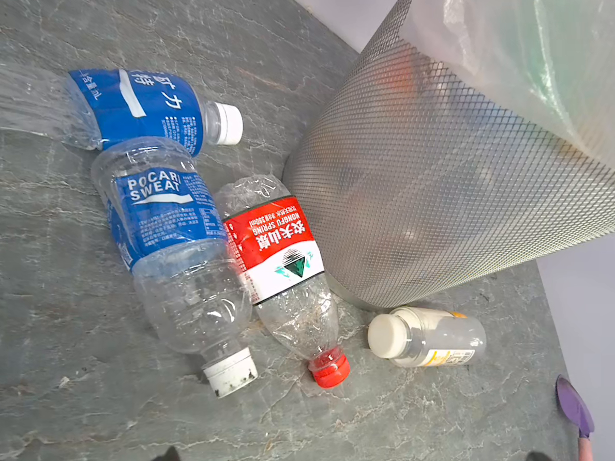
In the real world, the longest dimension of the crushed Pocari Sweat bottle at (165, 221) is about 0.161 m.
